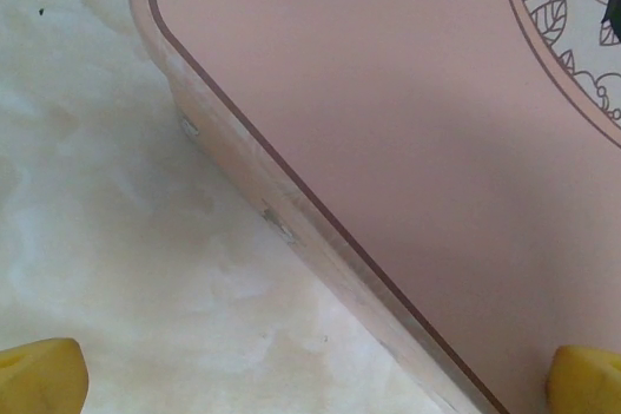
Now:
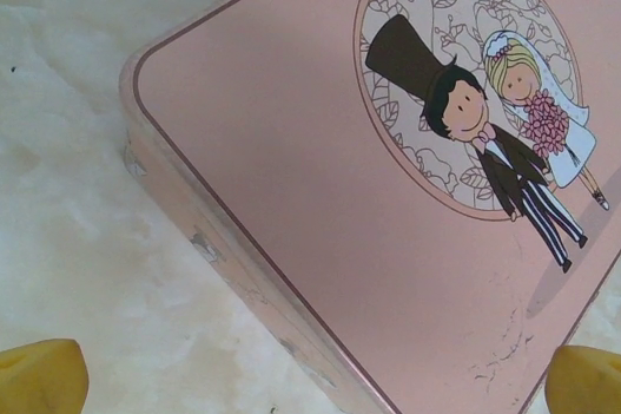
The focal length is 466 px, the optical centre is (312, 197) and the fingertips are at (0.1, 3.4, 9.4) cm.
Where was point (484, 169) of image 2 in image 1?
out of view
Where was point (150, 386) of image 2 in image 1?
[221, 394]
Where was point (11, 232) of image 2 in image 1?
[51, 211]
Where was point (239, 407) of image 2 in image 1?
out of view
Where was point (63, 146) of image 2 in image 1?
[104, 104]
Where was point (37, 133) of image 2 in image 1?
[73, 90]
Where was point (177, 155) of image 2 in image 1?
[220, 99]
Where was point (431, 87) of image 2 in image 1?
out of view
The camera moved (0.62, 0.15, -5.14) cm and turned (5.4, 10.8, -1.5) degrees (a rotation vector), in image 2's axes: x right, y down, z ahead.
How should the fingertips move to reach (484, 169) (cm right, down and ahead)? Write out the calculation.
Same point in image 1: out of view, so can't triangulate
Estimated depth: about 17.8 cm
Right of the camera = (x - centre x) * depth / focal length = (484 - 312) * 17.8 / 466 = 6.6 cm
Down from the camera = (y - centre y) * depth / focal length = (169 - 197) * 17.8 / 466 = -1.1 cm
From the fingertips = (right, down, depth) - fingertips = (6.6, -1.1, 17.8) - (0.1, 3.4, 9.4) = (6.5, -4.5, 8.4) cm
Would closing now pinch that exact spot? no
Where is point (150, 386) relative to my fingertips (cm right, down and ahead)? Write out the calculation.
Same point in image 1: (221, 394)
Lens distortion: small
Corrected for the turn = (221, 394) rotated by (-5.4, -10.8, 1.5) degrees = (112, 458)
Shift in y = 458 - 386 = 72 px
Pixels from centre = 458 - 197 = 261 px
Depth = (focal length * move down - pixels from centre * move ahead) / shift = (466 * 0.15 - 261 * (-5.14)) / 72 = (69.9 - (-1341.54)) / 72 = 1411.44 / 72 = 19.6 cm
Right of the camera = (x - centre x) * depth / focal length = (150 - 312) * 19.6 / 466 = -6.8 cm
Down from the camera = (y - centre y) * depth / focal length = (386 - 197) * 19.6 / 466 = 7.9 cm
From the fingertips = (right, down, depth) - fingertips = (-6.8, 7.9, 19.6) - (0.1, 3.4, 9.4) = (-6.9, 4.5, 10.2) cm
Would closing now pinch that exact spot? no
